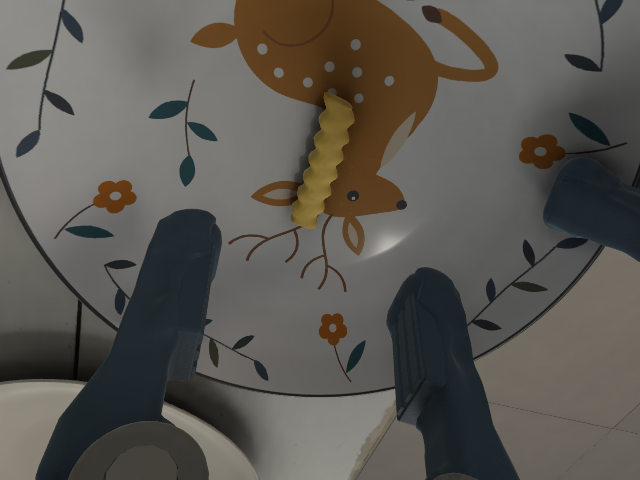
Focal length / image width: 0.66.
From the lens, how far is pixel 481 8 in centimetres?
13.1

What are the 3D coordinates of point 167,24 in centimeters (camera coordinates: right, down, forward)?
(-4.7, -6.7, 13.4)

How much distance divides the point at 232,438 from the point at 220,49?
0.223 meters

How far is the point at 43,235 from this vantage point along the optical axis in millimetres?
148

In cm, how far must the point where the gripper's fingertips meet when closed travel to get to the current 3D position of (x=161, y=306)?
4.7

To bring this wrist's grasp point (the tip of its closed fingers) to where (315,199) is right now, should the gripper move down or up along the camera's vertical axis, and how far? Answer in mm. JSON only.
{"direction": "up", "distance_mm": 25}

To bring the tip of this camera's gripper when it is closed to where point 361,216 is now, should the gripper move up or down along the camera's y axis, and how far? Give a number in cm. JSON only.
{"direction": "up", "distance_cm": 1.9}

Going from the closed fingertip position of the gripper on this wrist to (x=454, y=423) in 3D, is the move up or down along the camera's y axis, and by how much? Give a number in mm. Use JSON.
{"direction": "down", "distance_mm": 26}

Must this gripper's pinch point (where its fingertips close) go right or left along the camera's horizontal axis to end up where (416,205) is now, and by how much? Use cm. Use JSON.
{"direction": "right", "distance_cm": 4.2}

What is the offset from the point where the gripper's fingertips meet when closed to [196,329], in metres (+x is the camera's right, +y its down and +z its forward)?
(-0.021, 0.008, -0.040)

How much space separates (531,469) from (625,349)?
68.9cm

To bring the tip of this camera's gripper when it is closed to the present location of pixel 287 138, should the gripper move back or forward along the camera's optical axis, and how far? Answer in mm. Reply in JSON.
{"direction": "forward", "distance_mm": 34}

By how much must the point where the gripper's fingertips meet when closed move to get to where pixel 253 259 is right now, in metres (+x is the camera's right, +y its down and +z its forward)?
(-0.026, -0.001, 0.062)

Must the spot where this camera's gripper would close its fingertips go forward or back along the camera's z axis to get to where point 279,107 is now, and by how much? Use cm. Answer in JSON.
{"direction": "forward", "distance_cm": 2.8}

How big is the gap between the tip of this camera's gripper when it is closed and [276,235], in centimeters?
5.9

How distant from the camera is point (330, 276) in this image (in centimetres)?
19.0

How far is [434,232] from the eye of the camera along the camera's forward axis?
178mm

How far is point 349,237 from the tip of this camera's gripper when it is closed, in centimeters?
6.0

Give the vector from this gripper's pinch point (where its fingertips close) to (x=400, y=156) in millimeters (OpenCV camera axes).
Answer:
(33, -41, 38)

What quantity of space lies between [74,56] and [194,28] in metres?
0.037
